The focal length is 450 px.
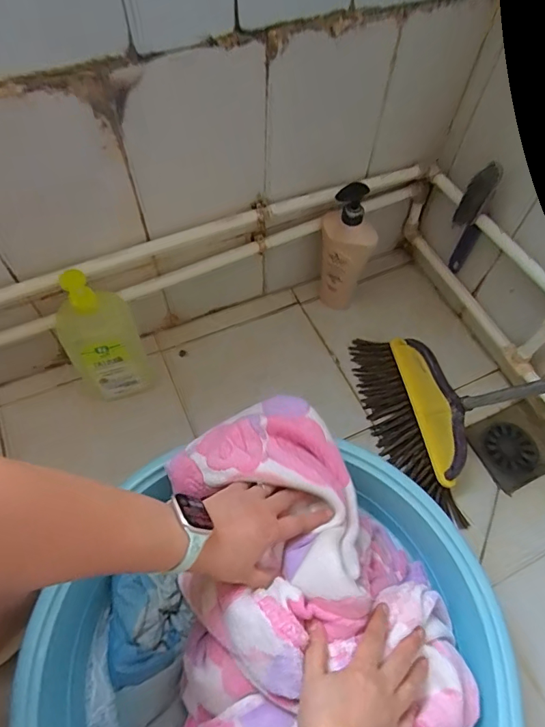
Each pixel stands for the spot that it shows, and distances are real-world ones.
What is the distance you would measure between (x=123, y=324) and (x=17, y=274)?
158 millimetres

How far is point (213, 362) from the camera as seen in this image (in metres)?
0.86

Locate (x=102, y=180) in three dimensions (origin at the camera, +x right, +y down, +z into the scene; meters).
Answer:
(-0.223, -0.240, 0.586)

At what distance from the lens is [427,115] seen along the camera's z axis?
29.32 inches

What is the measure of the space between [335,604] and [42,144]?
603mm

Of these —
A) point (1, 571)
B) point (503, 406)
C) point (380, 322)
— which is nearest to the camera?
point (1, 571)

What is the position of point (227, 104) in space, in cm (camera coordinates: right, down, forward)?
(-6.3, -36.2, 62.4)

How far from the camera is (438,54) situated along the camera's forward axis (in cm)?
66.3

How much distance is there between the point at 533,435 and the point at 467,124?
1.840ft

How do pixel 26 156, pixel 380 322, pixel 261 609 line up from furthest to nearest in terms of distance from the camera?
pixel 380 322
pixel 26 156
pixel 261 609

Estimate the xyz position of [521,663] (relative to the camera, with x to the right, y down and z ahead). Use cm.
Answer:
(36.2, 43.7, 65.0)

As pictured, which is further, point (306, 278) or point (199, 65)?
point (306, 278)

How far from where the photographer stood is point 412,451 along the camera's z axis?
30.27 inches

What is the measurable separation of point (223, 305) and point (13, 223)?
1.351ft

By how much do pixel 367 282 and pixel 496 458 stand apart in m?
0.44

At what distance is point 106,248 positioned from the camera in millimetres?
655

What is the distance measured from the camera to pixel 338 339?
35.19 inches

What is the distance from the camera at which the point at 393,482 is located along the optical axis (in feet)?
1.92

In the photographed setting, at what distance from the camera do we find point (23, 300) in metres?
0.65

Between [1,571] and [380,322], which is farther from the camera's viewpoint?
[380,322]

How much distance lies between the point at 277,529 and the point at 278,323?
1.619 ft

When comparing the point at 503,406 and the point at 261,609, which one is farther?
the point at 503,406

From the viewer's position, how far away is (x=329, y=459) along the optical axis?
21.92 inches
